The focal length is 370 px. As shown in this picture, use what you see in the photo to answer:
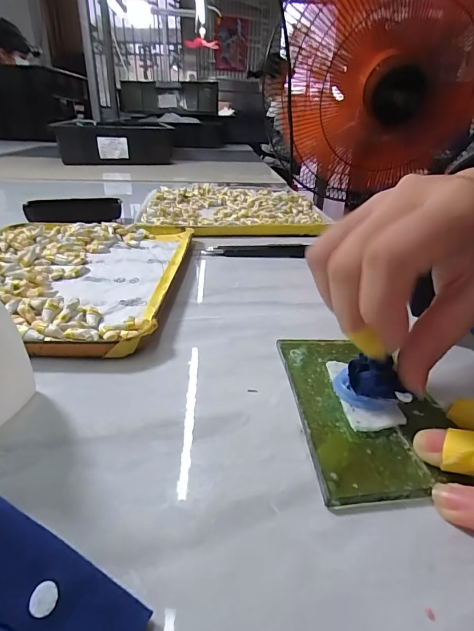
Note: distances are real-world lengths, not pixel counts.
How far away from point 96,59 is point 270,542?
167.1cm

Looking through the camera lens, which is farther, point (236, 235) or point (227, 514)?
point (236, 235)

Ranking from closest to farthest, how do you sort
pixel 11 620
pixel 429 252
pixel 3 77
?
pixel 11 620 < pixel 429 252 < pixel 3 77

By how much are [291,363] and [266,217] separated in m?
0.31

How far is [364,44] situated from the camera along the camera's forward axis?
648mm

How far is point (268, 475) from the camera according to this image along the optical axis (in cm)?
14.3

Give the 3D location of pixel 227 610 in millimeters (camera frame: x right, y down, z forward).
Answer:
(-3, 82, 103)

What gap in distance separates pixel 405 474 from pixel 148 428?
105mm

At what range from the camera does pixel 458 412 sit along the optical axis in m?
0.16

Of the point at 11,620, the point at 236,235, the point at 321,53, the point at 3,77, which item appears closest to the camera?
the point at 11,620

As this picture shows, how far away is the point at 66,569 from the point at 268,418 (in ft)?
0.31

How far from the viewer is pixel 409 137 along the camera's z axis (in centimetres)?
76.6

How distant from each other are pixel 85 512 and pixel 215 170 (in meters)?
1.08

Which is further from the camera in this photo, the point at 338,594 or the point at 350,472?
the point at 350,472

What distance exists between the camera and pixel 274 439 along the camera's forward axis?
0.519ft

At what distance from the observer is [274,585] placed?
10.9cm

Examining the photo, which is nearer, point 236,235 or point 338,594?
point 338,594

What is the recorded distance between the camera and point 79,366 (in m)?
0.20

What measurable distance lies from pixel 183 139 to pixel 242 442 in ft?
4.76

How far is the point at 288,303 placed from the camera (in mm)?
278

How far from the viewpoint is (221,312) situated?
26.3 centimetres

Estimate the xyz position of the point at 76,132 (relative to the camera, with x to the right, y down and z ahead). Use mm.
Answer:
(-387, -444, 895)

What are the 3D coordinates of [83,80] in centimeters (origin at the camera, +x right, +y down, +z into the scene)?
(-63.0, -96.2, 151.6)
